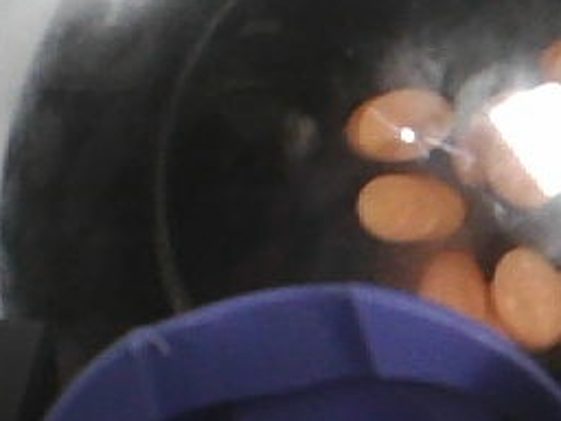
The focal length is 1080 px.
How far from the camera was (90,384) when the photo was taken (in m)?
0.10

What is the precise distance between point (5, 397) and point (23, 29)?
0.604ft

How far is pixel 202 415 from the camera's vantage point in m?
0.10

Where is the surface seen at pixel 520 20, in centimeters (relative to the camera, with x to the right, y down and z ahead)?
(4.0, -3.2, 17.7)

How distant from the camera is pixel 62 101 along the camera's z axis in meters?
0.19

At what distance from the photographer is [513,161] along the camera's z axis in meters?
0.18

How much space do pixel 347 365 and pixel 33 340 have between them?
0.03 metres

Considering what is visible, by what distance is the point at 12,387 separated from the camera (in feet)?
0.34

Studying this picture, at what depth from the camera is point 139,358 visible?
98 mm

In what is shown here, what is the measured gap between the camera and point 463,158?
0.18m

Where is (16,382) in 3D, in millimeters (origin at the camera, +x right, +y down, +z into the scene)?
(-25, 16, 104)

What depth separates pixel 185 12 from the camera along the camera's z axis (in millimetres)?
183

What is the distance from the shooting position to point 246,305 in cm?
9.7

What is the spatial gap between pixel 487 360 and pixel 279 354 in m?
0.02

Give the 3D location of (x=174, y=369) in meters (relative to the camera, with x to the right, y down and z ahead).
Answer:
(-0.009, 0.014, 0.098)
